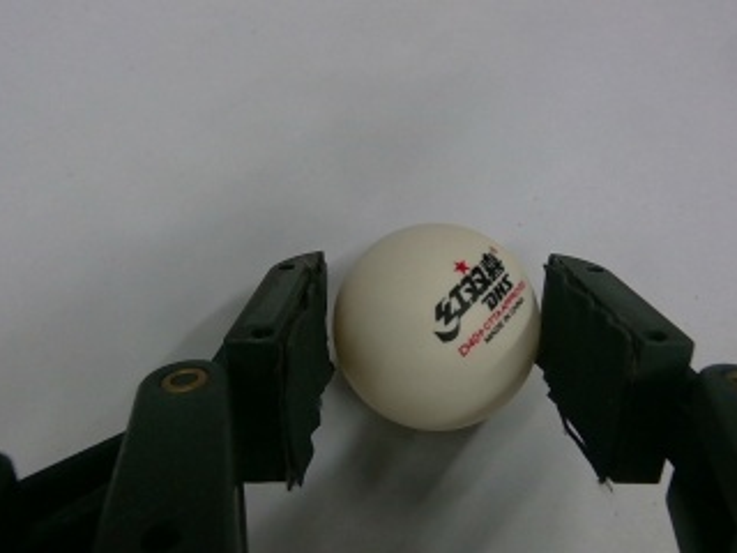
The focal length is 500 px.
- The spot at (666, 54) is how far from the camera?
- 15.1 cm
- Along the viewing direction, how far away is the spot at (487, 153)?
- 13.5 cm
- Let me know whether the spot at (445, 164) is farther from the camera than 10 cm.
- yes
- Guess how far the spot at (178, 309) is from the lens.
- 11.7 cm
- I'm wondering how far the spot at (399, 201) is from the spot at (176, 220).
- 5.5 cm
